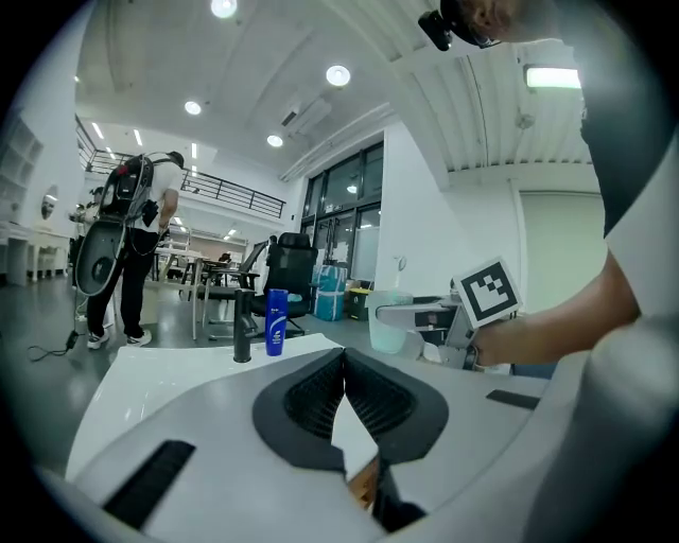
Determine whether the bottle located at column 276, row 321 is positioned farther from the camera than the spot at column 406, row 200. nope
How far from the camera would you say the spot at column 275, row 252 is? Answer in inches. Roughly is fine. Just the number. 62
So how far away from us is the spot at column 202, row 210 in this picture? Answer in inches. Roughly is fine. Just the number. 151
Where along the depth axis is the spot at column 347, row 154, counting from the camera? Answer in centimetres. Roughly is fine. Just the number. 414
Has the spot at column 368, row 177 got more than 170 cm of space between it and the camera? yep
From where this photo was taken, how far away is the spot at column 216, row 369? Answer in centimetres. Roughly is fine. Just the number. 26
